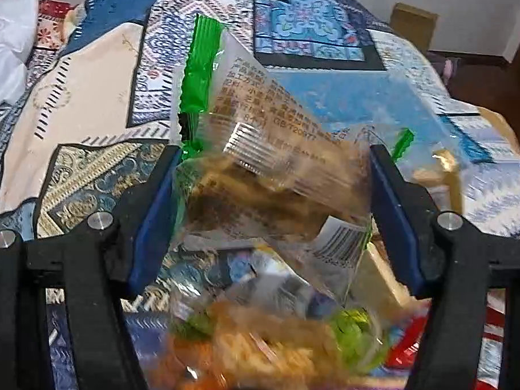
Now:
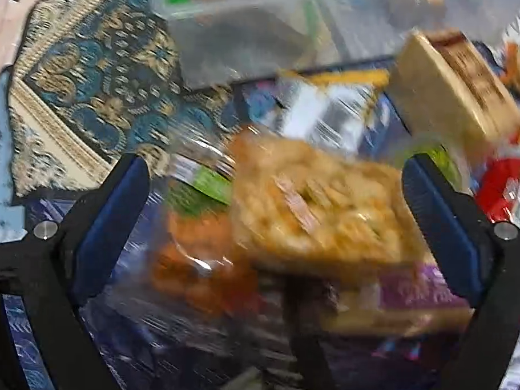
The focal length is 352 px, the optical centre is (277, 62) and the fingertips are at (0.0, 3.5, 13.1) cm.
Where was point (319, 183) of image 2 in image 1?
[275, 332]
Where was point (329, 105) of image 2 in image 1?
[288, 278]
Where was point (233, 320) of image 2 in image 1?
out of view
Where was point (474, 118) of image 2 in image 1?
[391, 291]
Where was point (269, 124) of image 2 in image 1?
[244, 284]
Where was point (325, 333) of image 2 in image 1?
out of view
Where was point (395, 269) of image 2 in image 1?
[327, 384]
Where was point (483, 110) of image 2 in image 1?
[399, 286]
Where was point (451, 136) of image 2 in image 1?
[375, 302]
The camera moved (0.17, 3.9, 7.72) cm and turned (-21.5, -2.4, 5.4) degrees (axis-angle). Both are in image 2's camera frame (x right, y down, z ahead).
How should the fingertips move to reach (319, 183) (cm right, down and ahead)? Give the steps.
Same point in image 1: (275, 332)
Lens distortion: too large to triangulate
Depth ≈ 11.5 cm
Right of the camera ≈ 1.5 cm
Down from the camera ≈ 4.2 cm
Offset = (right, down, depth) - fingertips = (1.5, 4.2, 11.5) - (0.0, 3.5, 13.1) = (1.5, 0.7, -1.6) cm
Between the fingers? yes
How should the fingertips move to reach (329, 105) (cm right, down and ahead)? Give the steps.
Same point in image 1: (288, 278)
Lens distortion: too large to triangulate
Depth ≈ 17.7 cm
Right of the camera = (x - centre x) · depth / focal length = (329 - 277) · 17.7 / 352 = 2.6 cm
Down from the camera = (y - centre y) · depth / focal length = (105 - 62) · 17.7 / 352 = 2.2 cm
Offset = (right, down, depth) - fingertips = (2.6, 2.2, 17.7) - (0.0, 3.5, 13.1) = (2.6, -1.3, 4.6) cm
Between the fingers? no
